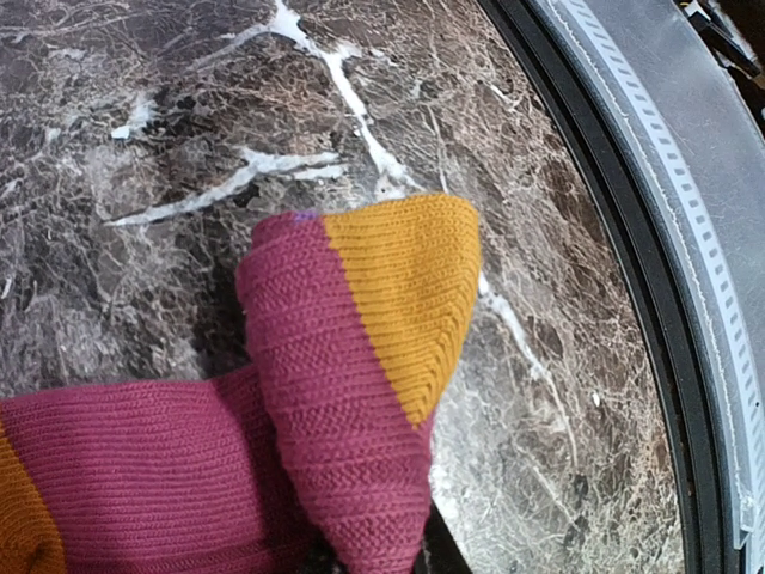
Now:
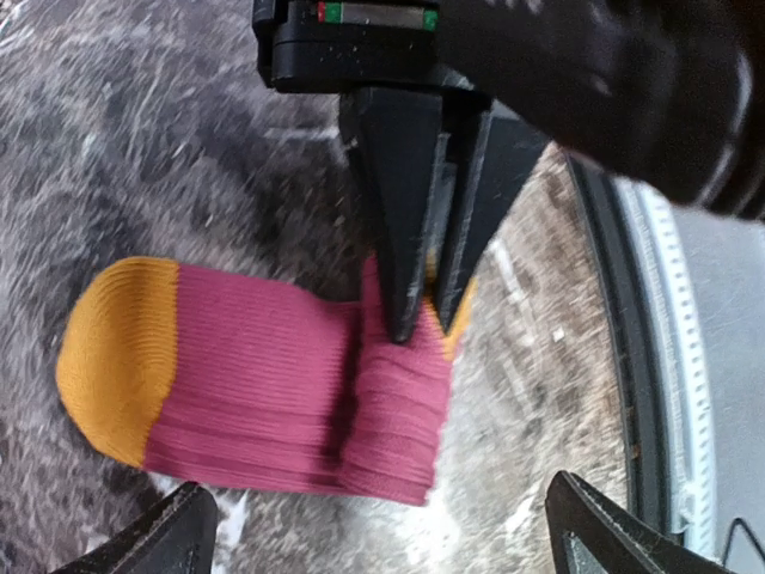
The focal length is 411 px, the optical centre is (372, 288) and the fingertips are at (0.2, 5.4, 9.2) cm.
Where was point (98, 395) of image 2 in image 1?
out of view
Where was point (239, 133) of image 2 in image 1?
[80, 238]
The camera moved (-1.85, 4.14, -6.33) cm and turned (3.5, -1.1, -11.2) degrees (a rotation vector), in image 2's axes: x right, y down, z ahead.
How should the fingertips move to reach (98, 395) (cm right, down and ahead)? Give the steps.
Match in image 1: out of view, so can't triangulate
Depth by eye ≈ 9.8 cm
Right of the camera ≈ -7.9 cm
Down from the camera ≈ 3.1 cm
From the fingertips = (right, down, depth) − fingertips = (-7.9, 3.1, 9.8) − (0.2, 5.4, 9.2) = (-8.1, -2.3, 0.6) cm
Would closing now pinch that exact spot? no
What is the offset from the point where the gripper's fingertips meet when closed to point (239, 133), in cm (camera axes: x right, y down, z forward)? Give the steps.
Match in image 1: (80, 238)
Lens distortion: too large to triangulate
Depth by eye ≈ 15.8 cm
Right of the camera ≈ -5.6 cm
Down from the camera ≈ -6.5 cm
From the fingertips = (right, down, depth) − fingertips = (-5.6, -6.5, 15.8) − (0.2, 5.4, 9.2) = (-5.8, -11.9, 6.6) cm
Would closing now pinch that exact spot? no
